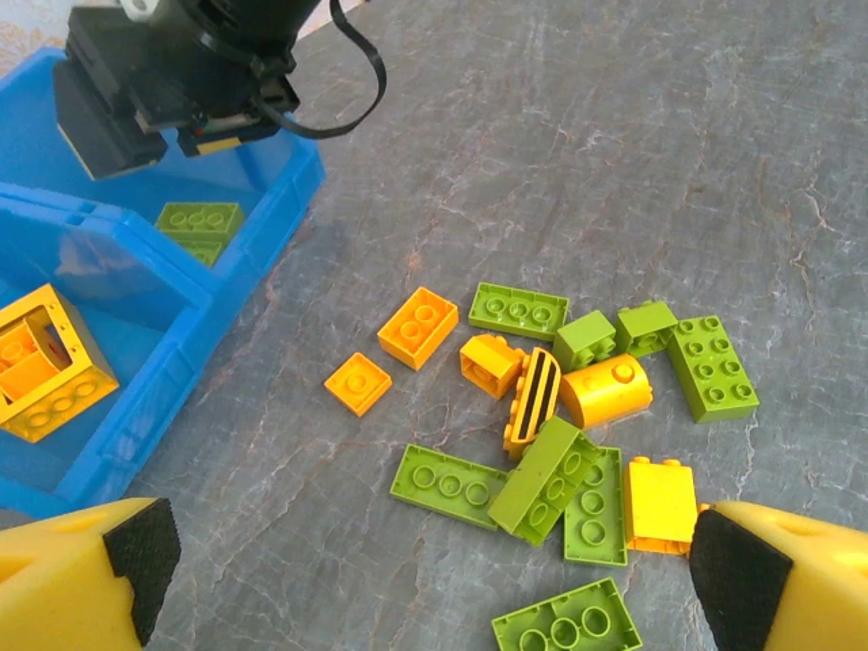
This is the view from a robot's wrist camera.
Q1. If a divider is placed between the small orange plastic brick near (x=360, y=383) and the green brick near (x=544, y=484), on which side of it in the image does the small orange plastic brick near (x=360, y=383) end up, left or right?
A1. Left.

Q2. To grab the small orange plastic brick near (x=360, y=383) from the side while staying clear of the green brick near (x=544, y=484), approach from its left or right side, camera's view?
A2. Left.

